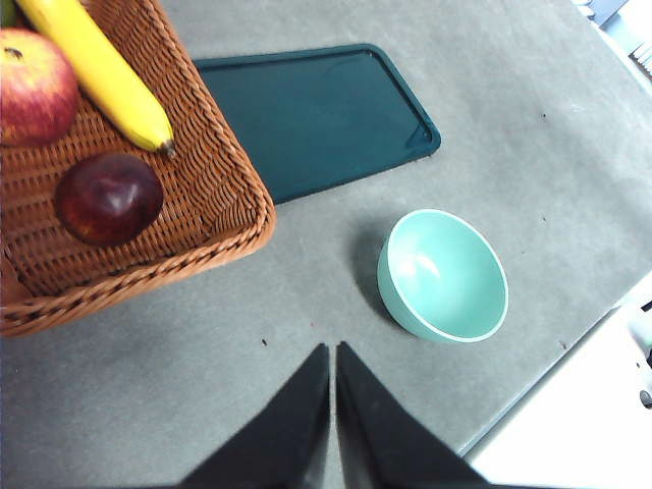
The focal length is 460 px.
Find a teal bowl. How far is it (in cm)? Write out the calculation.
Location: (445, 276)
Edge pixels: (377, 276), (504, 276)
Span in pixels = 504 - 377 = 127 px
Physical span ≈ 11.8 cm
Distance = focal length * physical span / span in pixels = 460 * 11.8 / 127 = 42.7 cm
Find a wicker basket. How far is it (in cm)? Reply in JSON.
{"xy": [219, 178], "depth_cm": 35.3}
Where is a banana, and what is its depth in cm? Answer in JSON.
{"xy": [103, 71], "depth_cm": 34.2}
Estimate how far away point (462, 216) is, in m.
0.509
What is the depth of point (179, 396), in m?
0.313
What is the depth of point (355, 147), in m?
0.482
